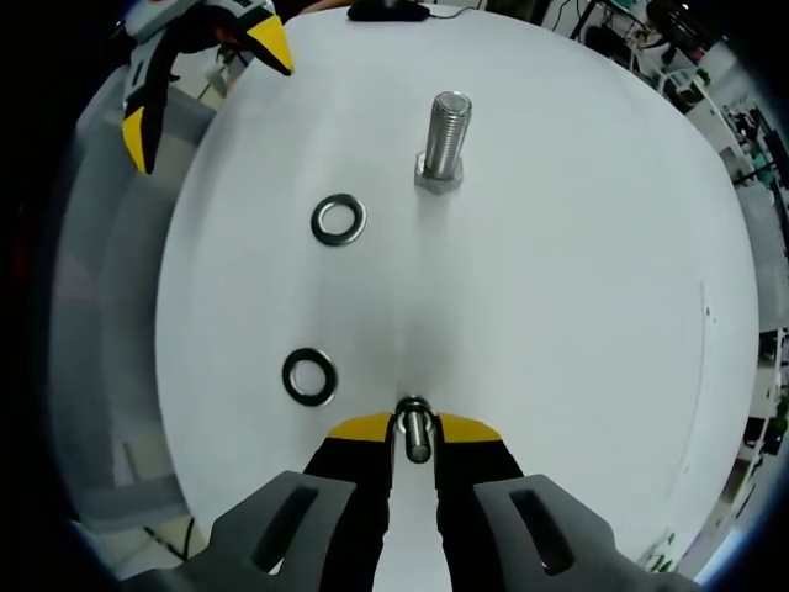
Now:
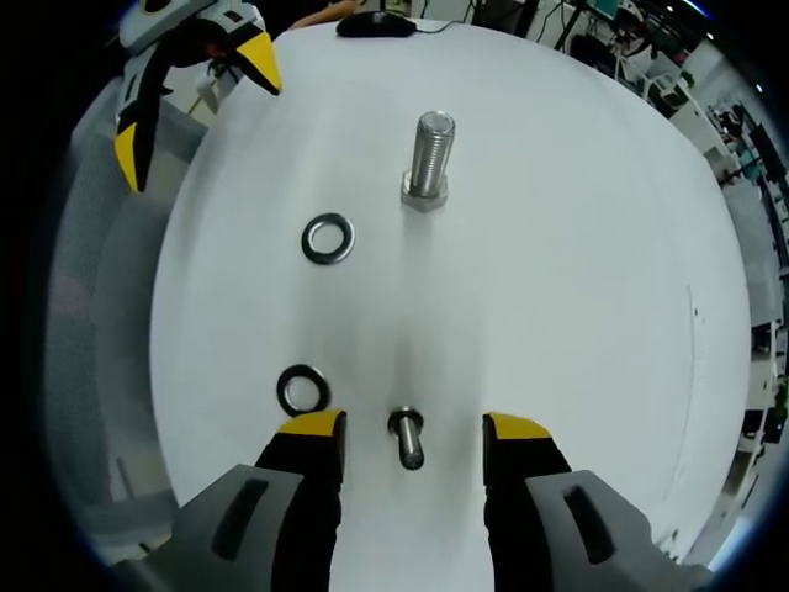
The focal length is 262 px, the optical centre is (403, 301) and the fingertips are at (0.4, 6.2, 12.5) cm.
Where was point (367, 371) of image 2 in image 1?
[377, 357]
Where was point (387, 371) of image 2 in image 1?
[397, 358]
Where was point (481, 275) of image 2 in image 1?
[495, 261]
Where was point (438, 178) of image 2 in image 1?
[453, 160]
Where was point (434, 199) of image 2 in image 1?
[449, 181]
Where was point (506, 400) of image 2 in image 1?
[513, 393]
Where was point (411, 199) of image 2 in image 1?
[424, 181]
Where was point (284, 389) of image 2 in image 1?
[289, 374]
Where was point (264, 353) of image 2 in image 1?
[271, 336]
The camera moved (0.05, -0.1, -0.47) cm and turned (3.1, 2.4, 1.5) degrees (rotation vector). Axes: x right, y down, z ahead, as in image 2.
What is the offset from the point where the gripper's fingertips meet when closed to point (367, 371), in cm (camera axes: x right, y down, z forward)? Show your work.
Match in image 1: (377, 357)
Lens distortion: small
Corrected for the turn = (377, 357) rotated by (-3.1, -2.4, -1.5) degrees = (367, 373)
Disparity in y = 373 − 371 = 2 px, too small to triangulate
Estimated depth ≈ 14.9 cm
Right of the camera = (x − centre x) × depth / focal length = (367 − 403) × 14.9 / 262 = -2.0 cm
Down from the camera = (y − centre y) × depth / focal length = (371 − 301) × 14.9 / 262 = 4.0 cm
Offset = (right, down, depth) − fingertips = (-2.0, 4.0, 14.9) − (0.4, 6.2, 12.5) = (-2.4, -2.2, 2.4) cm
Would closing now pinch that exact spot? no
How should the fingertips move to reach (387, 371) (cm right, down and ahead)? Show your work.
Match in image 1: (397, 358)
Lens distortion: small
Corrected for the turn = (397, 358) rotated by (-3.1, -2.4, -1.5) degrees = (388, 373)
Disparity in y = 373 − 371 = 2 px, too small to triangulate
Estimated depth ≈ 14.9 cm
Right of the camera = (x − centre x) × depth / focal length = (387 − 403) × 14.9 / 262 = -0.9 cm
Down from the camera = (y − centre y) × depth / focal length = (371 − 301) × 14.9 / 262 = 4.0 cm
Offset = (right, down, depth) − fingertips = (-0.9, 4.0, 14.9) − (0.4, 6.2, 12.5) = (-1.3, -2.2, 2.4) cm
Would closing now pinch that exact spot? no
